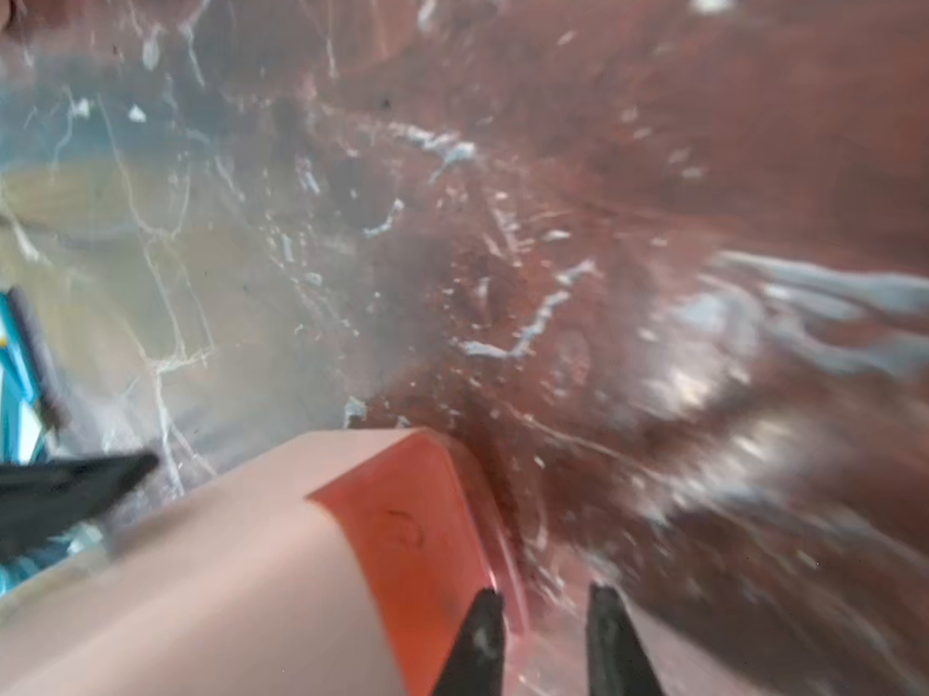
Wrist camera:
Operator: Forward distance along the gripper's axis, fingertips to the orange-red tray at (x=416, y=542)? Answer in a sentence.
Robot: Ignoring sideways offset, the orange-red tray at (x=416, y=542) is ahead of the fingertips along the approach axis by 1 cm.
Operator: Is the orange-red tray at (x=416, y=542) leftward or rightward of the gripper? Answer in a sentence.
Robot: From the hand's current position, the orange-red tray at (x=416, y=542) is to the left.
